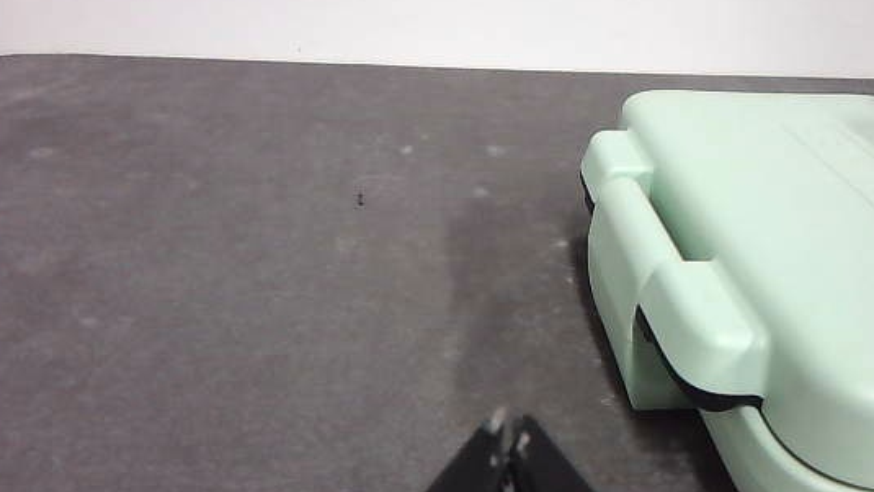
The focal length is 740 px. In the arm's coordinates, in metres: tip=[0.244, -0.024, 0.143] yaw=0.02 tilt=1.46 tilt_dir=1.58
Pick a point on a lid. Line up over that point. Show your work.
Lid: pixel (865, 239)
Spot straight below the gripper: below the image
Error right in the image ≈ 0.127 m
Error up in the image ≈ 0.143 m
Image right, in the arm's axes = (cos(yaw), sin(yaw)) = (cos(0.02), sin(0.02)) = (1.000, 0.020)
Image up, in the arm's axes = (-sin(yaw), cos(yaw)) = (-0.020, 1.000)
Move = error right × image right + error up × image up = 0.127 × (1.000, 0.020) + 0.143 × (-0.020, 1.000) = (0.124, 0.146) m
Target = tip + move = (0.244, -0.024) + (0.124, 0.146) = (0.368, 0.122) m
Distance to move = √(0.124² + 0.146²) = 0.192 m
Lined up before the move (within 0.02 m)? 0.192 ≥ 0.02, so no
